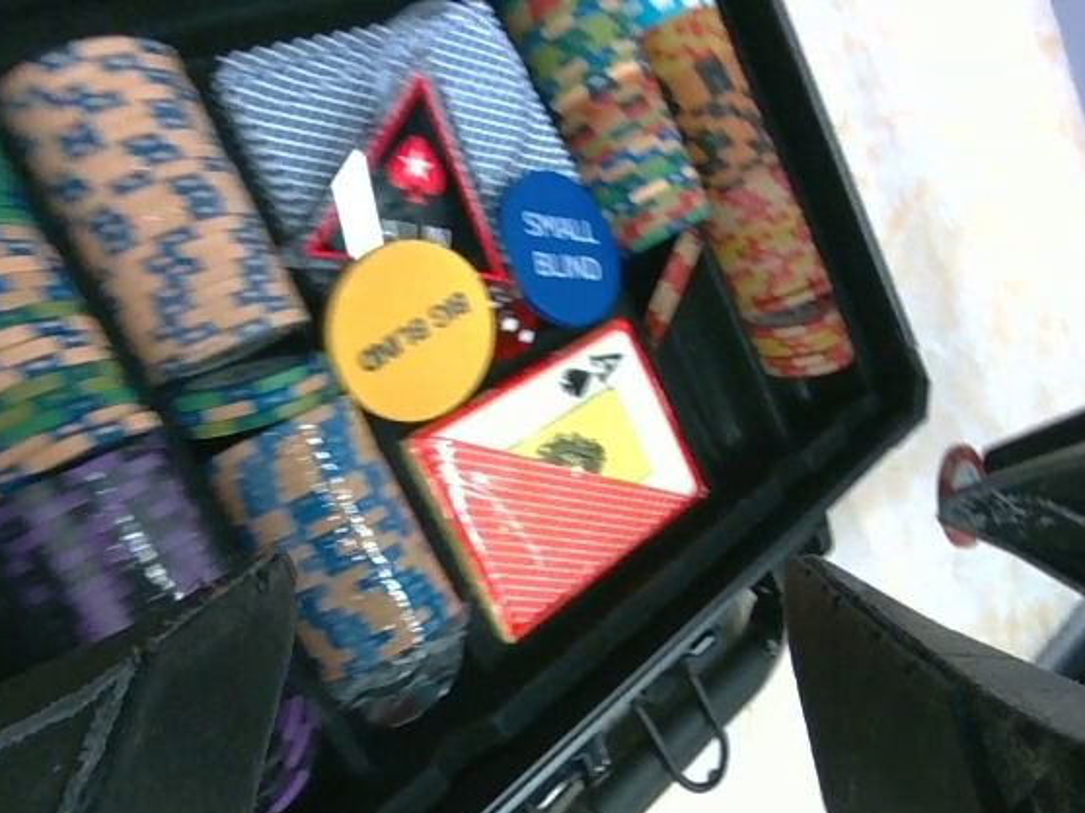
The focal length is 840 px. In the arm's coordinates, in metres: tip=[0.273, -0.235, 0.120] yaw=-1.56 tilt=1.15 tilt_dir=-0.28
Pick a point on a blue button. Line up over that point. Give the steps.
Blue button: at (556, 229)
Going straight down, the gripper lands at: (400, 590)
Error right in the picture ≈ 0.051 m
Error up in the picture ≈ 0.110 m
Picture right, in the arm's axes = (cos(yaw), sin(yaw)) = (cos(-1.56), sin(-1.56)) = (0.011, -1.000)
Picture up, in the arm's axes = (-sin(yaw), cos(yaw)) = (1.000, 0.011)
Move = error right × picture right + error up × picture up = 0.051 × (0.011, -1.000) + 0.110 × (1.000, 0.011) = (0.111, -0.050) m
Goal = tip + move = (0.273, -0.235) + (0.111, -0.050) = (0.384, -0.285) m
Distance to move = √(0.111² + (-0.050)²) = 0.122 m
Lined up to begin with (within 0.02 m)? 0.122 ≥ 0.02, so no
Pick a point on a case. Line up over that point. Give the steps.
Case: at (417, 784)
Going straight down, the gripper lands at: (400, 590)
Error right in the picture ≈ 0.011 m
Error up in the picture ≈ -0.046 m
Picture right, in the arm's axes = (cos(yaw), sin(yaw)) = (cos(-1.56), sin(-1.56)) = (0.011, -1.000)
Picture up, in the arm's axes = (-sin(yaw), cos(yaw)) = (1.000, 0.011)
Move = error right × picture right + error up × picture up = 0.011 × (0.011, -1.000) + (-0.046) × (1.000, 0.011) = (-0.046, -0.012) m
Goal = tip + move = (0.273, -0.235) + (-0.046, -0.012) = (0.227, -0.247) m
Distance to move = √((-0.046)² + (-0.012)²) = 0.048 m
Lined up to begin with (within 0.02 m)? 0.048 ≥ 0.02, so no
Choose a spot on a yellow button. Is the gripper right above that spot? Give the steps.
Yellow button: at (411, 316)
Going straight down, the gripper lands at: (400, 590)
Error right in the picture ≈ 0.004 m
Error up in the picture ≈ 0.071 m
Picture right, in the arm's axes = (cos(yaw), sin(yaw)) = (cos(-1.56), sin(-1.56)) = (0.011, -1.000)
Picture up, in the arm's axes = (-sin(yaw), cos(yaw)) = (1.000, 0.011)
Move = error right × picture right + error up × picture up = 0.004 × (0.011, -1.000) + 0.071 × (1.000, 0.011) = (0.071, -0.003) m
Goal = tip + move = (0.273, -0.235) + (0.071, -0.003) = (0.344, -0.238) m
Distance to move = √(0.071² + (-0.003)²) = 0.071 m
Lined up (within 0.02 m)? 0.071 ≥ 0.02, so no
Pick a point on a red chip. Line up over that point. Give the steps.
Red chip: at (963, 463)
Going straight down, the gripper lands at: (400, 590)
Error right in the picture ≈ 0.226 m
Error up in the picture ≈ 0.055 m
Picture right, in the arm's axes = (cos(yaw), sin(yaw)) = (cos(-1.56), sin(-1.56)) = (0.011, -1.000)
Picture up, in the arm's axes = (-sin(yaw), cos(yaw)) = (1.000, 0.011)
Move = error right × picture right + error up × picture up = 0.226 × (0.011, -1.000) + 0.055 × (1.000, 0.011) = (0.057, -0.225) m
Goal = tip + move = (0.273, -0.235) + (0.057, -0.225) = (0.330, -0.460) m
Distance to move = √(0.057² + (-0.225)²) = 0.232 m
Lined up to begin with (within 0.02 m)? 0.232 ≥ 0.02, so no
